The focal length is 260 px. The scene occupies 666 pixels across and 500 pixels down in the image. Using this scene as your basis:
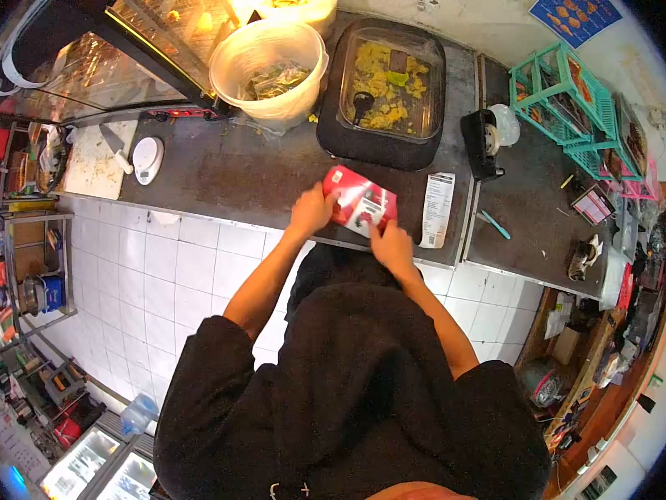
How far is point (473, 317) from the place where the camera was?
149.8cm

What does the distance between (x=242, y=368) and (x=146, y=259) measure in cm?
155.8

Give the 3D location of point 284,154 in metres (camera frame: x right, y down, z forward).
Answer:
(-0.129, -0.257, 0.648)

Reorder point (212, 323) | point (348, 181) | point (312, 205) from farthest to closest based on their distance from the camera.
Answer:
point (348, 181)
point (312, 205)
point (212, 323)

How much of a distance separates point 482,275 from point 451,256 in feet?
3.53

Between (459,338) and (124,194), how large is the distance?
1.01 meters

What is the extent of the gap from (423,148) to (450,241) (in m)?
0.27

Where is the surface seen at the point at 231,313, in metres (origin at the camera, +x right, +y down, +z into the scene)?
(-0.166, 0.105, 0.390)

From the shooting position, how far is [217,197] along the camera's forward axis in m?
0.65

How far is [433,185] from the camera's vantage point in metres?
0.65

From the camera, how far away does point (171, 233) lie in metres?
1.37

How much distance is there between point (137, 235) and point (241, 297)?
4.889 feet

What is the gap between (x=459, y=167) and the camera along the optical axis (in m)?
0.65

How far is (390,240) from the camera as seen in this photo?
1.758 feet

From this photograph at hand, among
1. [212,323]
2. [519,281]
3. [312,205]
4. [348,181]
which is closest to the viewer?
[212,323]

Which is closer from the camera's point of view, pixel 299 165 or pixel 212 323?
pixel 212 323

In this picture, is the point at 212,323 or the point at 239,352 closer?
the point at 239,352

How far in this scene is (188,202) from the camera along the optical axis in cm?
64.3

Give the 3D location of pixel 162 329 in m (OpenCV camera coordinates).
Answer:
(-1.206, 0.564, 1.459)

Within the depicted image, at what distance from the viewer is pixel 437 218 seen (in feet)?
2.18

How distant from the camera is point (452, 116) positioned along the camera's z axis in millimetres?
622

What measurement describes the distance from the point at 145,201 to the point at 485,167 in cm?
104.8
